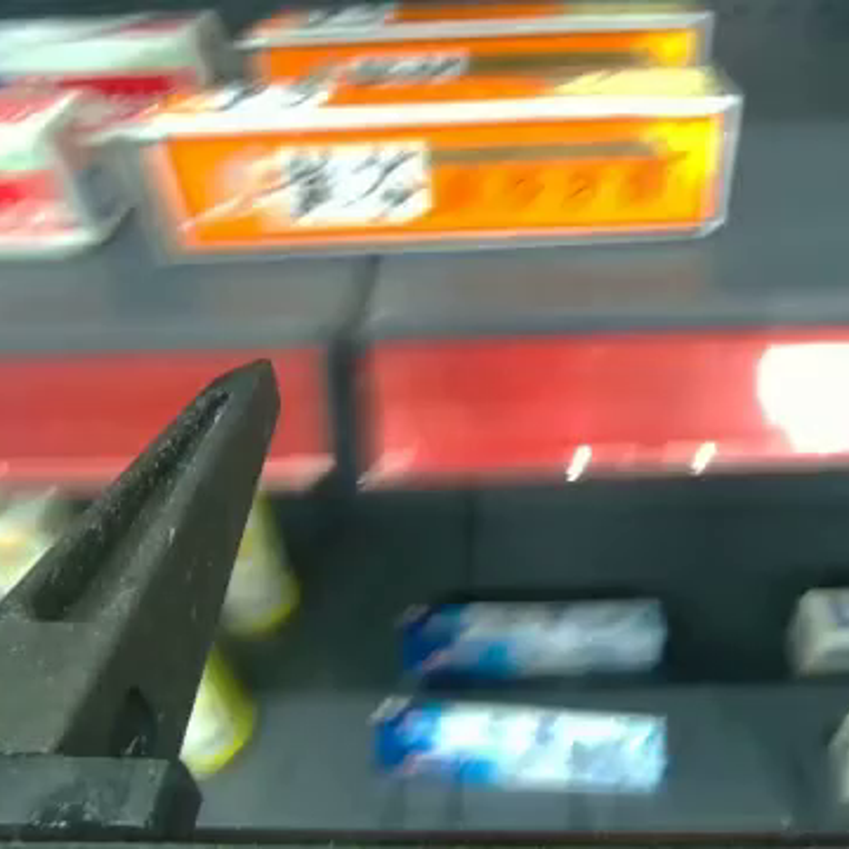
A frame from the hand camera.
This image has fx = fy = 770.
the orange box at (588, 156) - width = 5 cm
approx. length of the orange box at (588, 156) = 19 cm
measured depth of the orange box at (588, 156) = 25 cm
